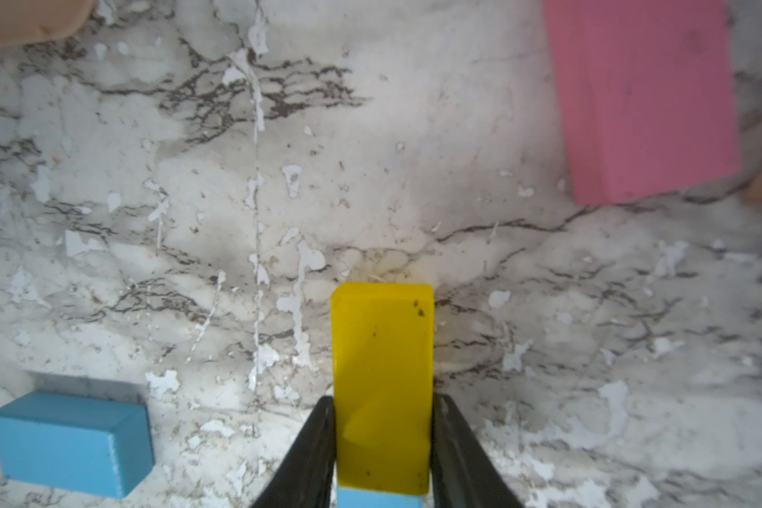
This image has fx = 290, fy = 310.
[request] In a per-half count of items, which half's total, left or right, does the light blue block at (72, 443) not add to?
Options: left | right
[reply] right
[request] Is it false that the pink block at (639, 55) is closer to the camera than the light blue block at (72, 443)?
Options: yes | no
[reply] no
[request] Which direction, left or right, must x grow across the image so that the light blue block at (72, 443) gets a smaller x than the pink block at (639, 55)?
Options: right | left
[reply] right
[request] If the picture were mirrored vertically, on which side of the yellow block at (382, 316) would the pink block at (639, 55) show up, right or left?
Options: right | left
[reply] right
[request] After applying np.flipud to the image, which would appear higher, the yellow block at (382, 316) or the light blue block at (72, 443)?
Options: the light blue block | the yellow block
[reply] the light blue block
